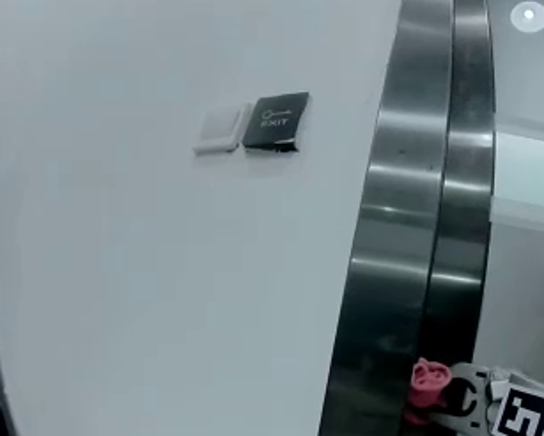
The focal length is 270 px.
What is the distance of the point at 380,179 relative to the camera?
0.26 m

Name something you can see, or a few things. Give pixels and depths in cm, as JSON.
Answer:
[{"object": "bunched pink cloth", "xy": [429, 380], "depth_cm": 25.8}, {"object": "wall switch", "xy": [275, 119], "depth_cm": 39.7}]

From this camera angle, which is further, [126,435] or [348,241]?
[126,435]

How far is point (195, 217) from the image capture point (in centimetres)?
42.3

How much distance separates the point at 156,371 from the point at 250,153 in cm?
35.5

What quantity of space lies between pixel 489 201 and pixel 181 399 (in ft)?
1.94

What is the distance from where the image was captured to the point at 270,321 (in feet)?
1.00

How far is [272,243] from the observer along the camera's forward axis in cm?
34.0

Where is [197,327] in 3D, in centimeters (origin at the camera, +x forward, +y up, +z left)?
(35.6, -14.3, 10.8)

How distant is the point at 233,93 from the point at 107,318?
1.498 ft

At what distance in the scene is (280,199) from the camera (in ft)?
1.17

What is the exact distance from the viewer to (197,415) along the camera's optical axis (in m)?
0.32

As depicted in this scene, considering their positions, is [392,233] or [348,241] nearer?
[392,233]

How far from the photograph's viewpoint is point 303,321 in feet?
0.93

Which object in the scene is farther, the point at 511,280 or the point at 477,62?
the point at 477,62

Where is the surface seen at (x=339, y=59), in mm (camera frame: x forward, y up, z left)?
(407, 254, -90)

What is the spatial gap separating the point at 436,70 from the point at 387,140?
0.12 metres

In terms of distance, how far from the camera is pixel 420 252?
213mm
